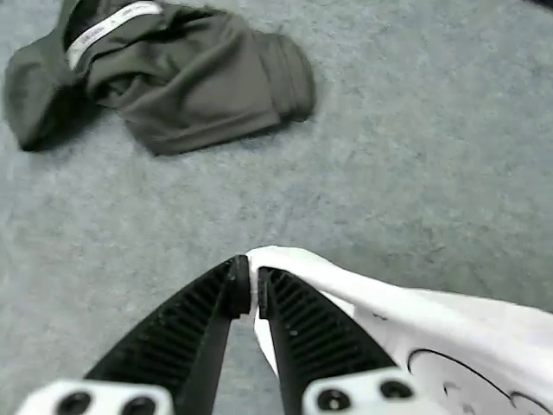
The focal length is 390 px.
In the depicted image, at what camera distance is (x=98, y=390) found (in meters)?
0.072

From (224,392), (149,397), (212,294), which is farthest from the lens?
(224,392)

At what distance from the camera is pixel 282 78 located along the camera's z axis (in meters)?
0.326

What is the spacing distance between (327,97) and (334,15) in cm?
8.0

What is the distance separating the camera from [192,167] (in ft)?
1.112

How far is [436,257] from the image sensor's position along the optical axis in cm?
31.7

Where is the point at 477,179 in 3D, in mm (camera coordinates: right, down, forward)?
(176, -20, 329)

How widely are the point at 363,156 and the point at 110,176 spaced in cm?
21.9

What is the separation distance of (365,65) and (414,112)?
6.1cm

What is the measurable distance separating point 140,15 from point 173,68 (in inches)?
1.84

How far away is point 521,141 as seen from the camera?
333mm

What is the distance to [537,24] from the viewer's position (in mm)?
353

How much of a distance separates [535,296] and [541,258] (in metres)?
0.030

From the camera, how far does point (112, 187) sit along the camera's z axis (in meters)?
0.338

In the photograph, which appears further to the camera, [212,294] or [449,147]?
[449,147]

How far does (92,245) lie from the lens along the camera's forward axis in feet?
1.078

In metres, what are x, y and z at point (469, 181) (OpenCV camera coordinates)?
(0.170, -0.018, 0.329)

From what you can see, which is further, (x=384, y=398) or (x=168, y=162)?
(x=168, y=162)

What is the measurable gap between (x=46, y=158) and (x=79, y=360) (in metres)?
0.173

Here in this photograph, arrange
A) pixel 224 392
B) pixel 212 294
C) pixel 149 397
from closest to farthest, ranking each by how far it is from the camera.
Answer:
pixel 149 397, pixel 212 294, pixel 224 392

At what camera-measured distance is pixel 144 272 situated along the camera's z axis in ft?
1.058

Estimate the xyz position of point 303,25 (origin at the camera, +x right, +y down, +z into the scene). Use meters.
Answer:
(0.035, -0.162, 0.360)
